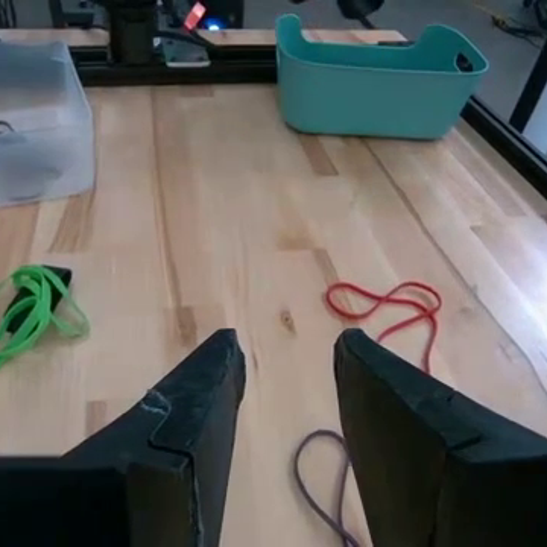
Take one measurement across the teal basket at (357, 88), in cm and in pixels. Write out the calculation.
Actual size ≈ 18.7 cm
Edges: (278, 72), (475, 85)
Size in the image = √((475 − 278)² + (85 − 72)²) = 197 px
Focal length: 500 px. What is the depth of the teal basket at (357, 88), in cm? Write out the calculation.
Distance = focal length × actual size / size in the image = 500 × 18.7 / 197 = 47.5 cm
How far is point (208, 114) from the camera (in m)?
0.530
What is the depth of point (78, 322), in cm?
31.5
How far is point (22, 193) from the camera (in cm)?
38.9
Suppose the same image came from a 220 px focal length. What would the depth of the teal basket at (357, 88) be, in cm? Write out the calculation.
Distance = focal length × actual size / size in the image = 220 × 18.7 / 197 = 20.9 cm
